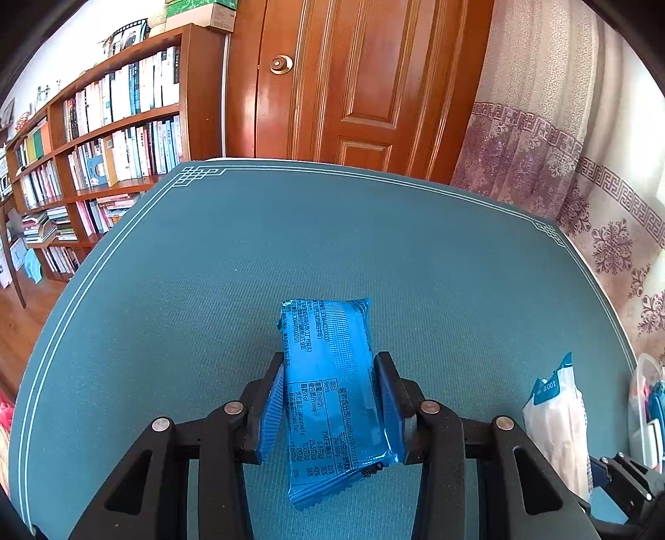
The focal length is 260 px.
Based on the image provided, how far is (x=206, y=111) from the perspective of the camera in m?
0.581

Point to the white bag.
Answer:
[557,420]

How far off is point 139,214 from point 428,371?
1.189 feet

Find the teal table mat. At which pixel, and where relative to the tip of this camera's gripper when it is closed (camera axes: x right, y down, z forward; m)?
[249,258], offset (-0.074, -0.065, 0.084)

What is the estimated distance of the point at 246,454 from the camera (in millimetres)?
62

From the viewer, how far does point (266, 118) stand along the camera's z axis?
697 mm

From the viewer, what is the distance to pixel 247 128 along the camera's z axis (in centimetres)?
72.9

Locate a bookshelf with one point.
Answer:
(104, 137)

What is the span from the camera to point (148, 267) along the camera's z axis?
193 mm

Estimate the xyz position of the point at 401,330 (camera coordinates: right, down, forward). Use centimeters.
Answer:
(4.9, 2.8, 18.4)

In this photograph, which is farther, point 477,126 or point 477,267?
point 477,126

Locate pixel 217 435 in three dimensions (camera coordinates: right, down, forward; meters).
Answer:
(-0.035, 0.043, 0.062)

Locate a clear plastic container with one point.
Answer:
(641, 397)

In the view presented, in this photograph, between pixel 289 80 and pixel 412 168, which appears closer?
pixel 289 80

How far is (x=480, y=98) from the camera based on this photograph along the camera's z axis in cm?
51.4

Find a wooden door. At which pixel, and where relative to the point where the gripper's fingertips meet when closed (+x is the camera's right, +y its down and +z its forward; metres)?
(358, 83), offset (0.074, -0.700, 0.482)

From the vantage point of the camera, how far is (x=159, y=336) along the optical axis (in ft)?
0.498

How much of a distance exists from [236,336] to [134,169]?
96.5cm

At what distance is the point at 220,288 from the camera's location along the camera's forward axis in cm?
18.8

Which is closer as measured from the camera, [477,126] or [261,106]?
[477,126]

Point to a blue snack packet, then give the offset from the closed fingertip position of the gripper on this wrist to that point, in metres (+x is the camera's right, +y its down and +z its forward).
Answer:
(333,386), offset (0.000, 0.005, -0.028)

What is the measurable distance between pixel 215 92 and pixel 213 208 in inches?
27.23

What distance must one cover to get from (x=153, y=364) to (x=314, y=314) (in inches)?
4.77
